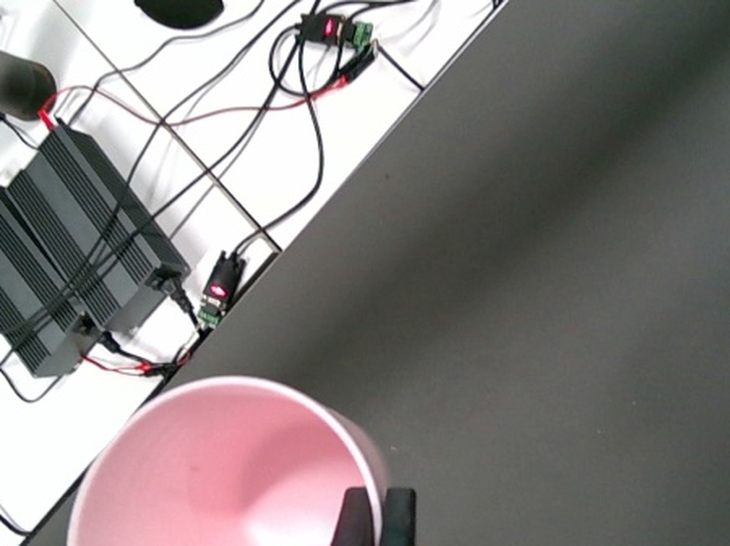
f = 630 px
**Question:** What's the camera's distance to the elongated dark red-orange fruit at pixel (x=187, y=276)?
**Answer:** This image doesn't seem to have an elongated dark red-orange fruit in it.

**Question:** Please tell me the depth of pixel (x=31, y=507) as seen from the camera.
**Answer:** The depth is 84.9 centimetres.

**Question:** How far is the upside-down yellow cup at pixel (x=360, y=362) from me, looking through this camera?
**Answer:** I can't see the upside-down yellow cup here.

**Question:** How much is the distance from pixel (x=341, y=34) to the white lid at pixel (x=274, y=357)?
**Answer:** This photo doesn't show any white lid.

